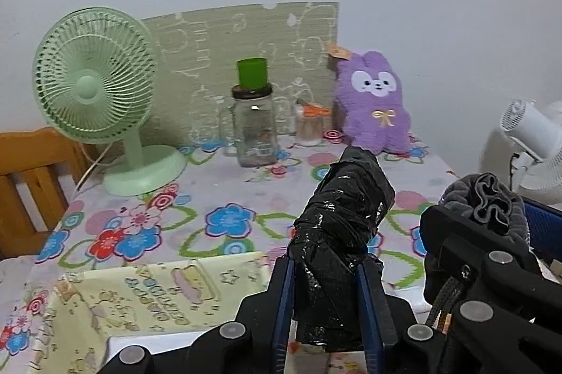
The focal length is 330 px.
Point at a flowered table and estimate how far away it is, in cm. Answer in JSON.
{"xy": [233, 221], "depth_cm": 44.7}
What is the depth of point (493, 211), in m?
0.110
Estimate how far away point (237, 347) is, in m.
0.072
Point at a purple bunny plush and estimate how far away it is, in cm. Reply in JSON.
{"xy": [374, 103], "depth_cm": 59.4}
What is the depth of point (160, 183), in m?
0.528
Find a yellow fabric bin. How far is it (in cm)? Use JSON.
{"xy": [141, 307], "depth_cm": 24.8}
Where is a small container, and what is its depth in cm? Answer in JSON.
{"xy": [311, 124], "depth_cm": 62.8}
